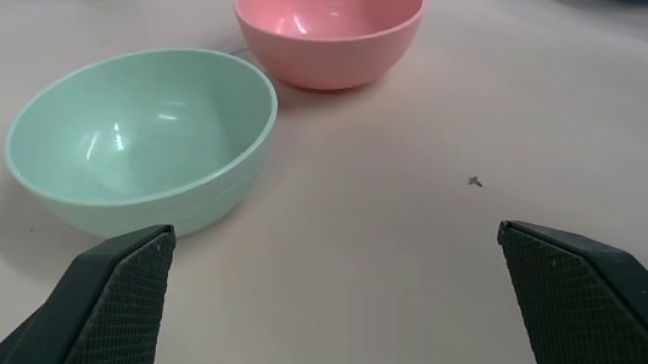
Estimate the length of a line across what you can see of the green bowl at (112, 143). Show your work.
Real size ≈ 13.2 cm
Endpoints: (5, 147), (268, 138)
Size in pixels = sqrt((268 - 5)^2 + (147 - 138)^2) = 263 px
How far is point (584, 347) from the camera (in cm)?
7.4
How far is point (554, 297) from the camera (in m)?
0.083
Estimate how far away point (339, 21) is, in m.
0.404
